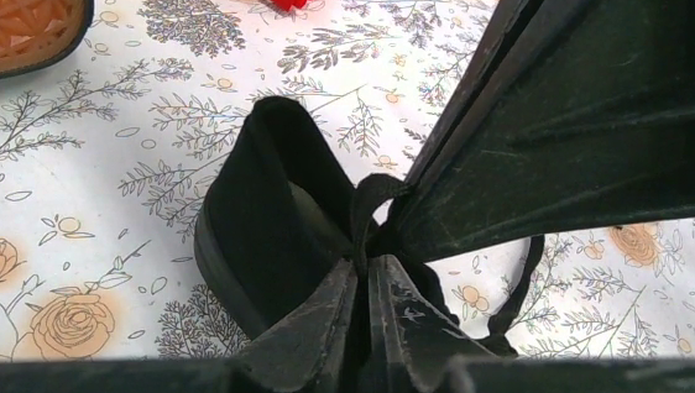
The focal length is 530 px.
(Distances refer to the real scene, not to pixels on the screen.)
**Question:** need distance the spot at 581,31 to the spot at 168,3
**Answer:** Roughly 11 inches.

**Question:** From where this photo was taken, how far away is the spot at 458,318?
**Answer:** About 10 inches.

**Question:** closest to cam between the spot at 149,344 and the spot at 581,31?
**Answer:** the spot at 581,31

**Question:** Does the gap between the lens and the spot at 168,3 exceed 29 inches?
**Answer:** no

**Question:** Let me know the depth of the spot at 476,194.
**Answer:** It's 4 inches away.

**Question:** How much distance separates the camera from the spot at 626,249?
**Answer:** I'd estimate 14 inches.

